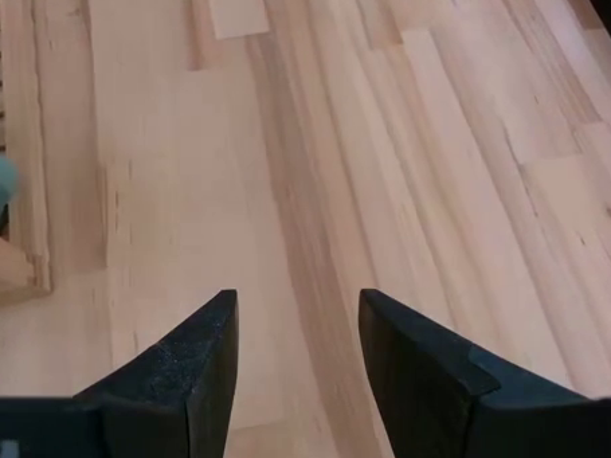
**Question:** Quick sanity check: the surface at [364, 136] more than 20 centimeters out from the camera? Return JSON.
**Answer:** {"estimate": true}

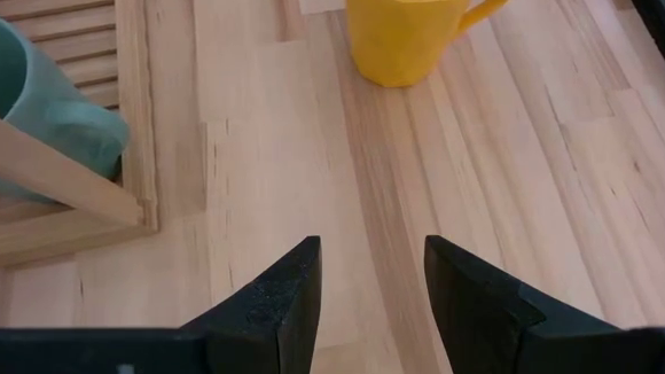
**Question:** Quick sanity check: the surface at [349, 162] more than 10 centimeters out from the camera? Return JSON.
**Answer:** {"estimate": true}

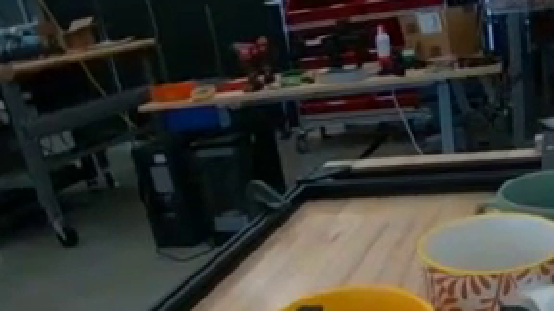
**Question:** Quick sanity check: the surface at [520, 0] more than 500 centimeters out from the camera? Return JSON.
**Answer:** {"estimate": false}

